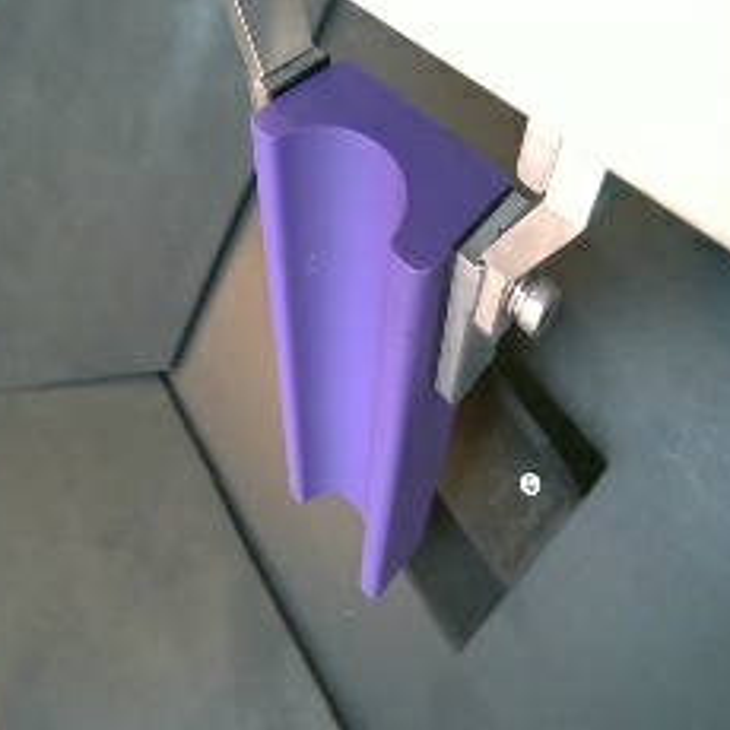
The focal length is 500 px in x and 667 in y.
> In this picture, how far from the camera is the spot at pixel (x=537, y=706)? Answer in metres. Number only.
0.281
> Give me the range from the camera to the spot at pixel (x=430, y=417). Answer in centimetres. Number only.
15.0
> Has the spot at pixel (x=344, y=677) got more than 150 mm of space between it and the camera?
Yes
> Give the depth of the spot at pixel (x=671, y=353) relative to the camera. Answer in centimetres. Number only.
24.7
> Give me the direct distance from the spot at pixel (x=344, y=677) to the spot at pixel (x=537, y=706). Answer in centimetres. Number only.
13.7
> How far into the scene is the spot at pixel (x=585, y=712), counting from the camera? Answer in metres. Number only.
0.268
